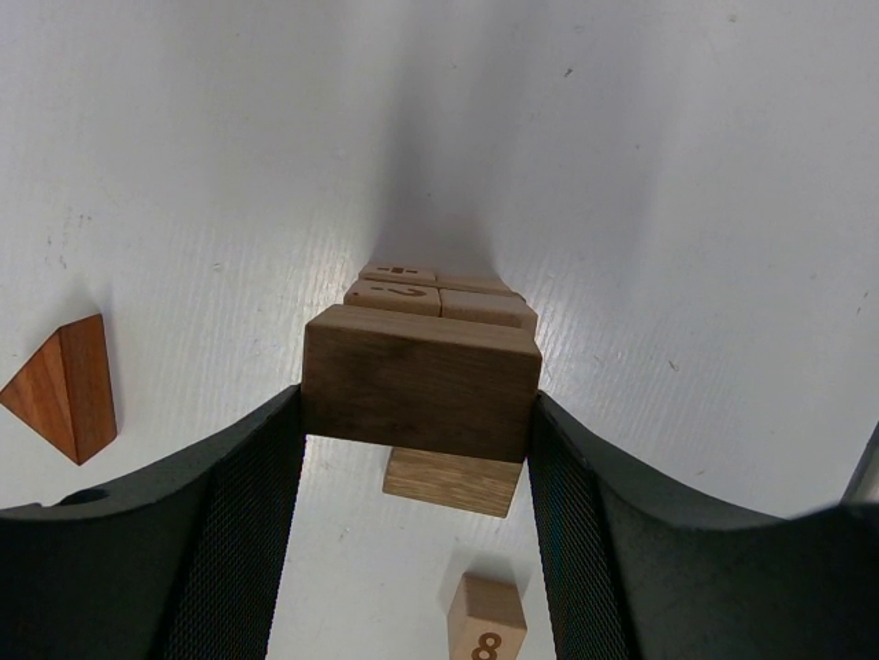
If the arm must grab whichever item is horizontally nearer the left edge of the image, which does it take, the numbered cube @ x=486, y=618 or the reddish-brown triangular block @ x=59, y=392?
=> The reddish-brown triangular block.
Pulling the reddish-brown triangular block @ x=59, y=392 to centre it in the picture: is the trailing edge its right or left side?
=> Left.
